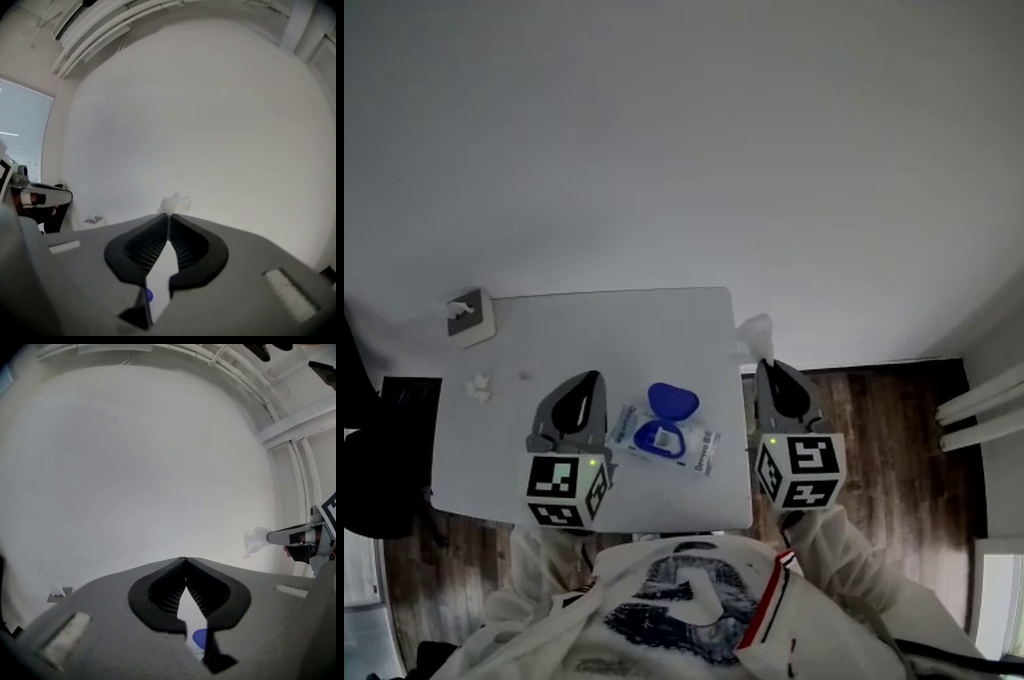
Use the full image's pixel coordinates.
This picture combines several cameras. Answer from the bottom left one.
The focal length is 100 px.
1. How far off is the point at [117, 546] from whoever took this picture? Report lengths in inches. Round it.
15 in.
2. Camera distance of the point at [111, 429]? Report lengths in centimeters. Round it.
39 cm.
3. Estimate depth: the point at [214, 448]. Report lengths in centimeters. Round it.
53 cm.
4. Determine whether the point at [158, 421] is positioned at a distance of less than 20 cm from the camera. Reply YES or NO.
NO.
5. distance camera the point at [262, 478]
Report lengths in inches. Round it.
27 in.
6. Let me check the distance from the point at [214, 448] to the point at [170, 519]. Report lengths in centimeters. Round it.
53 cm.
